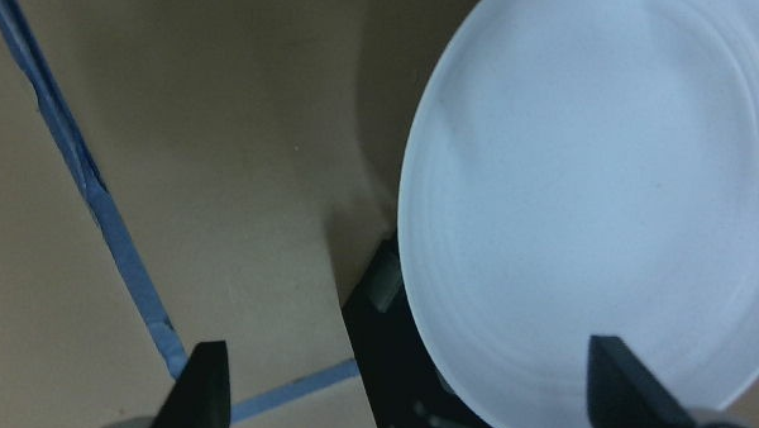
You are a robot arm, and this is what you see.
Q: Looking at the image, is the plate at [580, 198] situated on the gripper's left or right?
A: right
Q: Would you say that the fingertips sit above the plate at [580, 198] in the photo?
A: no
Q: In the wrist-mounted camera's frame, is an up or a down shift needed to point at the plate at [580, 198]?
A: up
